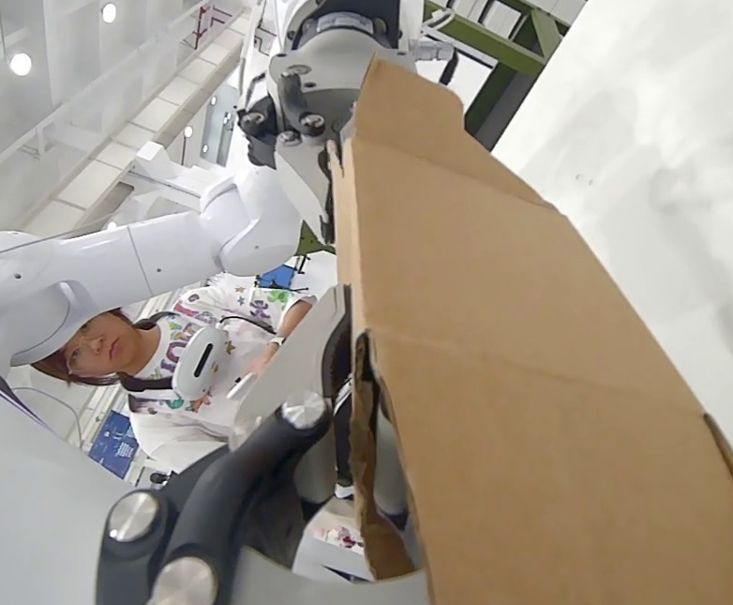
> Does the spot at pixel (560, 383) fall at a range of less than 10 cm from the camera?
yes
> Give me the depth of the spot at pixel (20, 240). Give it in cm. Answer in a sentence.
The camera sees the spot at pixel (20, 240) at a depth of 46.3 cm.
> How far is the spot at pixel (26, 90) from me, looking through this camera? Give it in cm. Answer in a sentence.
Seen from the camera, the spot at pixel (26, 90) lies at a depth of 421.6 cm.
